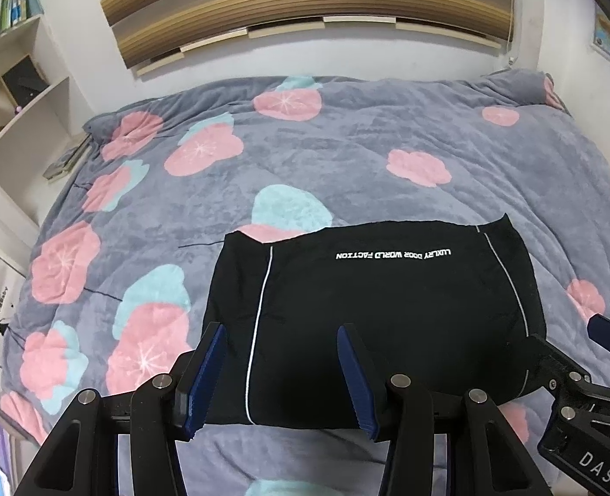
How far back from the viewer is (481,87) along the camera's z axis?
0.66 meters

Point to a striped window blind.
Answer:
(302, 8)

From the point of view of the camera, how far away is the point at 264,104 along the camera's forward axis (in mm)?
778

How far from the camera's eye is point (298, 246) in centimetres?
42.1

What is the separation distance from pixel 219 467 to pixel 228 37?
1056mm

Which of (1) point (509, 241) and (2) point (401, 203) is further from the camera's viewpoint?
(2) point (401, 203)

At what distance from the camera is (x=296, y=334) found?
33.1 cm

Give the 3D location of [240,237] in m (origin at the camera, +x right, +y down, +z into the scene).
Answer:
(-0.106, -0.017, 0.438)

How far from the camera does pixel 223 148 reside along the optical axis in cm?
68.4

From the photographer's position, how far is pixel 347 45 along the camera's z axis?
0.72 metres

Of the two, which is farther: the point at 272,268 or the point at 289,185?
the point at 289,185

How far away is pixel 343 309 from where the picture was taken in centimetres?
34.1

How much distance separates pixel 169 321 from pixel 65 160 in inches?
36.62

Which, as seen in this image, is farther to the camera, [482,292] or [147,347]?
[147,347]

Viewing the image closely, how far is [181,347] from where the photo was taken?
0.40m

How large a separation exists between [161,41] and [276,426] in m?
1.08

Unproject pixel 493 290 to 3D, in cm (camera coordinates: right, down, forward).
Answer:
(28.9, 6.0, 33.4)

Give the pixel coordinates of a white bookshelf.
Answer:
[28, 87]

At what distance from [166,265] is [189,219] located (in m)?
0.12
